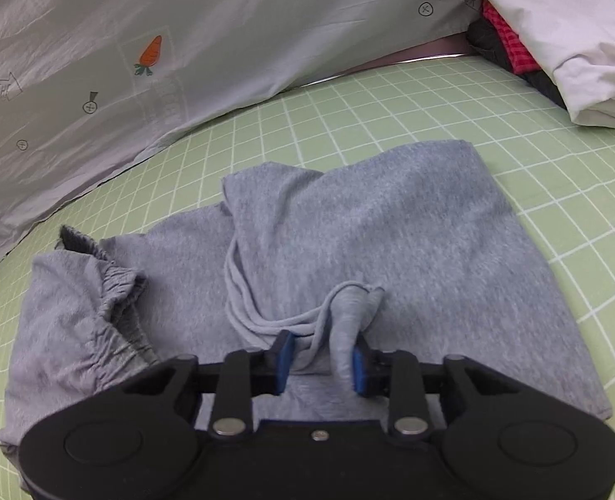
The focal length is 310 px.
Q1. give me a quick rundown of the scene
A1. A black gripper with blue pads is over a grey garment spread on a green surface with a white grid pattern. A pale sheet with small printed drawings hangs or drapes along the back left. White, red and dark fabrics are bunched at the top right.

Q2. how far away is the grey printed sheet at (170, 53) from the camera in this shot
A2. Roughly 35.3 centimeters

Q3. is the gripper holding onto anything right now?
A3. Yes, it has a pinched fold of grey fabric between its jaws.

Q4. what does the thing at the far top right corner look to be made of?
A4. It looks like soft white fabric.

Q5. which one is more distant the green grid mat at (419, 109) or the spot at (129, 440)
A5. The green grid mat at (419, 109)

